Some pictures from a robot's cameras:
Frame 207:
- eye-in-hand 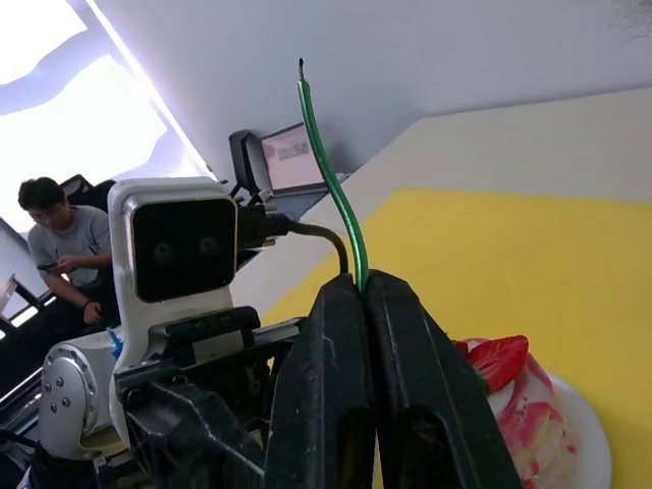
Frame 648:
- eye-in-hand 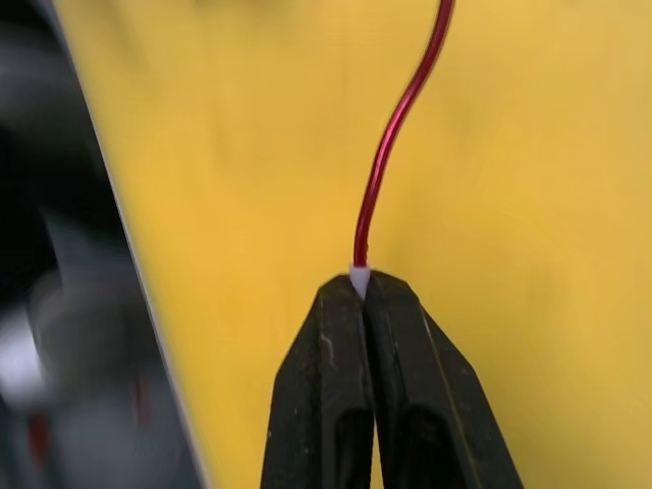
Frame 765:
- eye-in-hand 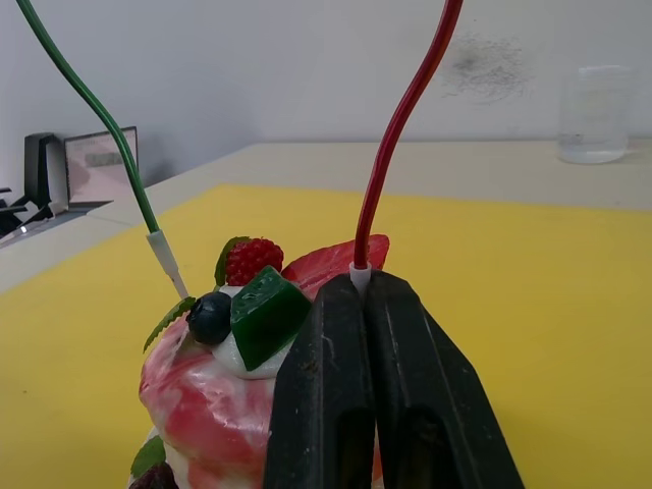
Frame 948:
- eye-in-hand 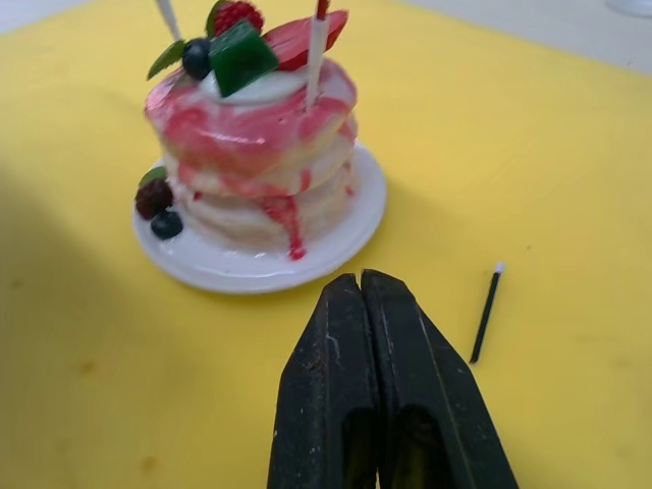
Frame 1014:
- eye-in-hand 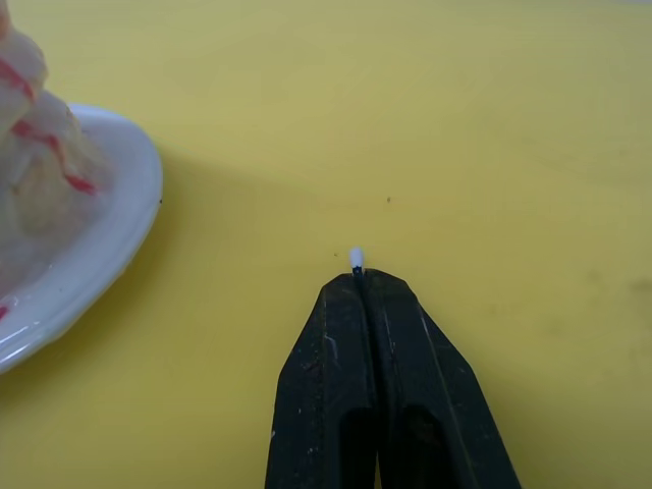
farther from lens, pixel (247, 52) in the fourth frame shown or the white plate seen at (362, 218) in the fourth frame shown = white plate seen at (362, 218) in the fourth frame shown
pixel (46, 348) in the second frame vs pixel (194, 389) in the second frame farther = pixel (46, 348) in the second frame
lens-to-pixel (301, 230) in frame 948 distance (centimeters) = 16.4
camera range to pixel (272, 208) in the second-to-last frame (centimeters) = 15.5
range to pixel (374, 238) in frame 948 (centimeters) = 19.0
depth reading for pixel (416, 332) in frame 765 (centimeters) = 7.0
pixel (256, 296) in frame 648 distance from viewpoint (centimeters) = 13.9
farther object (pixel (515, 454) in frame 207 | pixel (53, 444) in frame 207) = pixel (53, 444) in frame 207
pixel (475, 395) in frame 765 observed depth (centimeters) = 6.1
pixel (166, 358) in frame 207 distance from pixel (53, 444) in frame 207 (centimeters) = 16.4
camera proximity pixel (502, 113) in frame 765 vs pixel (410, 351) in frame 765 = pixel (410, 351) in frame 765
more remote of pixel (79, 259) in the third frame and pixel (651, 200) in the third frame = pixel (79, 259) in the third frame
